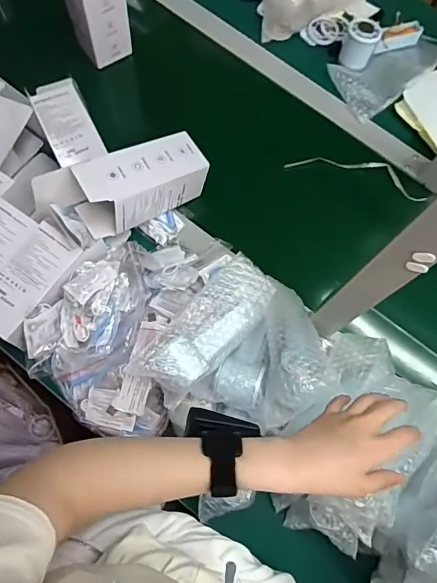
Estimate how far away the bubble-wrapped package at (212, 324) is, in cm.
56.3
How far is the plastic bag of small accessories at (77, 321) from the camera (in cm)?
61.7
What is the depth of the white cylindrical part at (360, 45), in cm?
74.6
